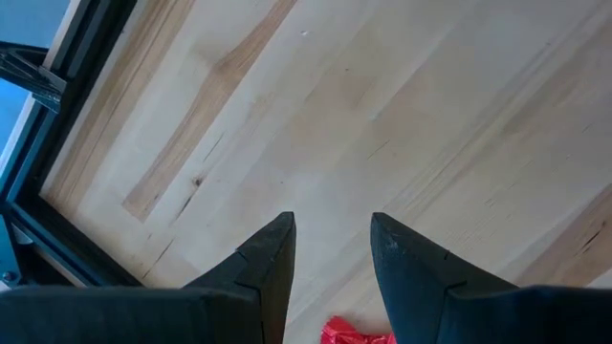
[INFO] the small red packet separation from fingertips (m): 0.162
